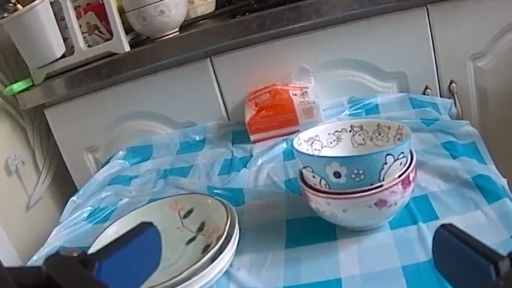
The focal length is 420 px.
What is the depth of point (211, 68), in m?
0.700
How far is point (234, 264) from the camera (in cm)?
39.0
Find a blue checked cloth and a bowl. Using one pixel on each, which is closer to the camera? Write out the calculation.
Blue checked cloth: pixel (302, 278), depth ≈ 35.1 cm
Bowl: pixel (361, 139), depth ≈ 44.7 cm
Compare the depths: 35.1 < 44.7
Answer: blue checked cloth
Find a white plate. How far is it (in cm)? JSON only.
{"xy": [190, 222], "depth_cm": 42.8}
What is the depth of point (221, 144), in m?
0.682
